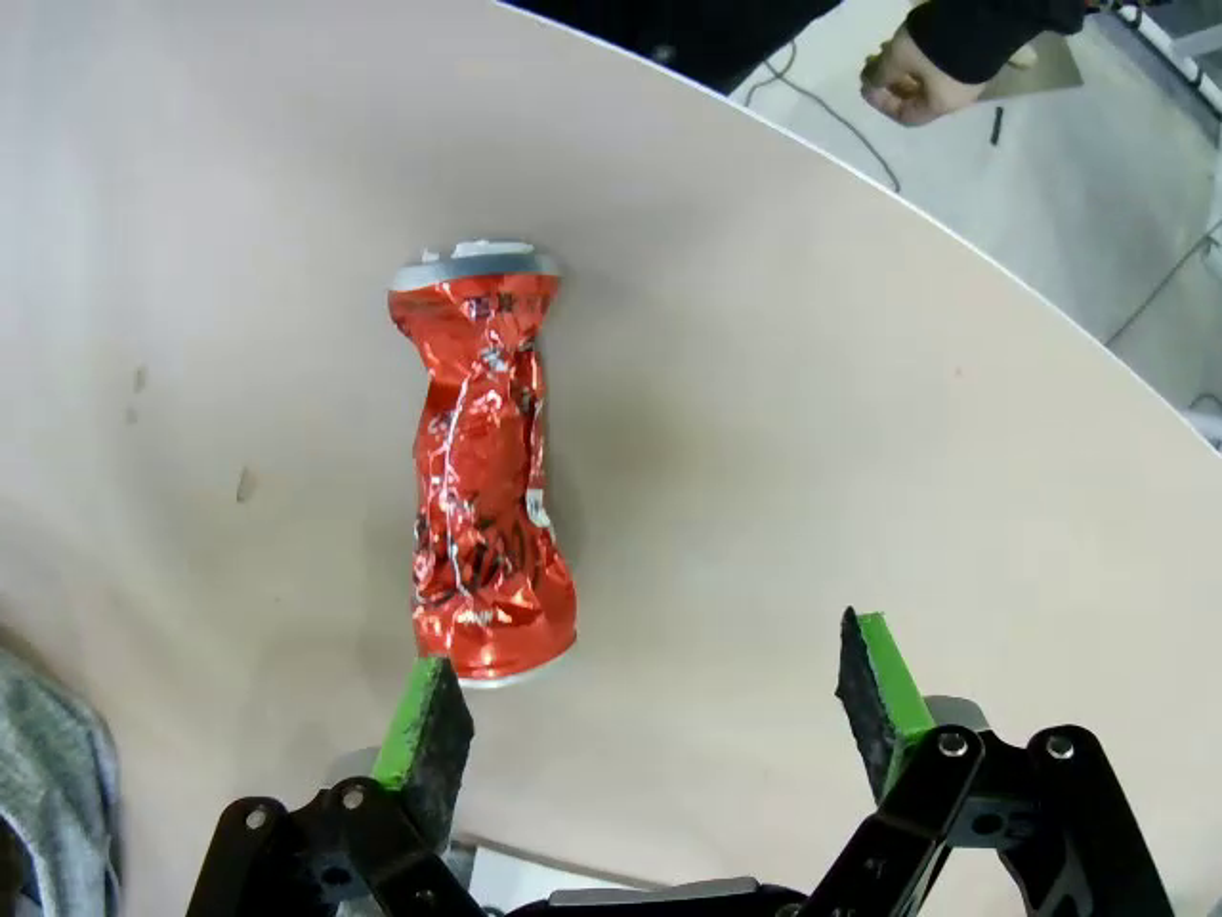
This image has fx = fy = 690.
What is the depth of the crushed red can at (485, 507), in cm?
19.1
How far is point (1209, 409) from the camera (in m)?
1.219
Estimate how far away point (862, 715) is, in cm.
11.7
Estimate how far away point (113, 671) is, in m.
0.225
